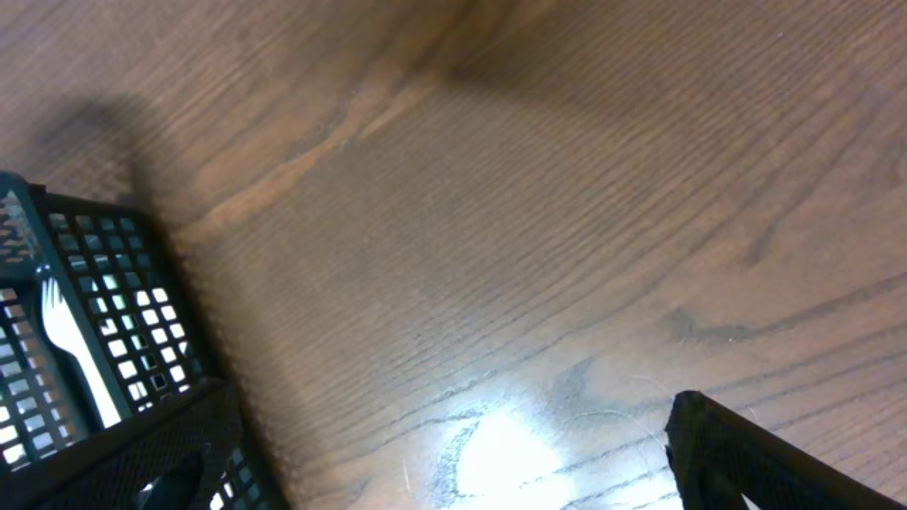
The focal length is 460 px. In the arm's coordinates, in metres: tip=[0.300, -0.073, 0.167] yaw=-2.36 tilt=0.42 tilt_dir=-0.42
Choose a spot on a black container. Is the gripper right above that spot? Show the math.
Black container: pixel (77, 241)
Going straight down, the gripper lands at: (499, 302)
Error right in the picture ≈ -0.219 m
Error up in the picture ≈ 0.035 m
Picture right, in the arm's axes = (cos(yaw), sin(yaw)) = (cos(-2.36), sin(-2.36)) = (-0.710, -0.704)
Picture up, in the arm's axes = (-sin(yaw), cos(yaw)) = (0.704, -0.710)
Move = error right × picture right + error up × picture up = -0.219 × (-0.710, -0.704) + 0.035 × (0.704, -0.710) = (0.180, 0.129) m
New position = tip + move = (0.300, -0.073) + (0.180, 0.129) = (0.480, 0.056) m
Length of the move = √(0.180² + 0.129²) = 0.221 m
Lined up (within 0.02 m)? 0.221 ≥ 0.02, so no
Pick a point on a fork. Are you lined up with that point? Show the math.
Fork: pixel (61, 326)
Going straight down, the gripper lands at: (499, 302)
Error right in the picture ≈ -0.294 m
Error up in the picture ≈ -0.024 m
Picture right, in the arm's axes = (cos(yaw), sin(yaw)) = (cos(-2.36), sin(-2.36)) = (-0.710, -0.704)
Picture up, in the arm's axes = (-sin(yaw), cos(yaw)) = (0.704, -0.710)
Move = error right × picture right + error up × picture up = -0.294 × (-0.710, -0.704) + (-0.024) × (0.704, -0.710) = (0.192, 0.224) m
New position = tip + move = (0.300, -0.073) + (0.192, 0.224) = (0.492, 0.151) m
Length of the move = √(0.192² + 0.224²) = 0.295 m
Lined up (within 0.02 m)? 0.295 ≥ 0.02, so no
